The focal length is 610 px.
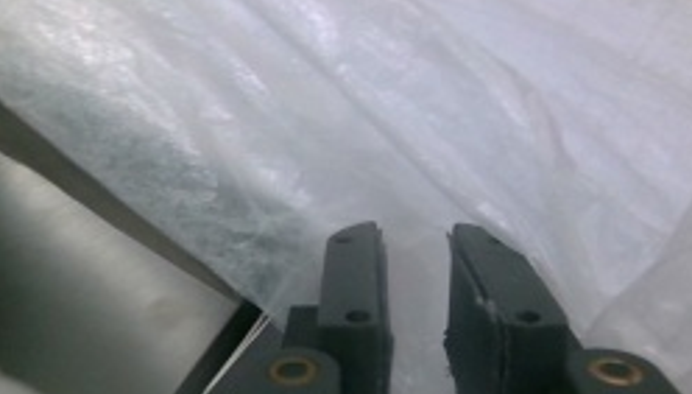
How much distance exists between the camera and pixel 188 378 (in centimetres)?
15.1

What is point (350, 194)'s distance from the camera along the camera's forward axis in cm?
16.3

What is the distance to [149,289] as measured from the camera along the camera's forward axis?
0.514 ft

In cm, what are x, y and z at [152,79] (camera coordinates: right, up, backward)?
(-5.5, 3.3, -17.4)

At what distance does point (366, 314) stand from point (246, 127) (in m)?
0.101

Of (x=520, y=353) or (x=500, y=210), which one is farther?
(x=500, y=210)

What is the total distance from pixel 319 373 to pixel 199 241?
0.094m

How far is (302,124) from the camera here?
17.0cm

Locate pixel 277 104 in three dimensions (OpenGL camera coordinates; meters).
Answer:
(-0.019, 0.025, -0.172)

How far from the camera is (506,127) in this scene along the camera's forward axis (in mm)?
171

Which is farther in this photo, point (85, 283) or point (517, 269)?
point (85, 283)

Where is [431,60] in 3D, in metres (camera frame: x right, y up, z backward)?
(0.025, 0.039, -0.178)

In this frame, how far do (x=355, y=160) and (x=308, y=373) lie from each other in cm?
10.1

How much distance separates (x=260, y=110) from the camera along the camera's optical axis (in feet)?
0.562

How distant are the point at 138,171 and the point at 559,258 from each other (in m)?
0.115

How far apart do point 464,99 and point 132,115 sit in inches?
3.66

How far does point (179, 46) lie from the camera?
0.179 metres

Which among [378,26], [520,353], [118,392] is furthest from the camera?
[378,26]

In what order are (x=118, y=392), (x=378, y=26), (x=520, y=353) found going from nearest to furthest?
(x=520, y=353), (x=118, y=392), (x=378, y=26)

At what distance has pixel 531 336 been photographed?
0.244ft

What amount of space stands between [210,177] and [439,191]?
6.2 centimetres

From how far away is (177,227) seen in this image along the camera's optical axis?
159 mm
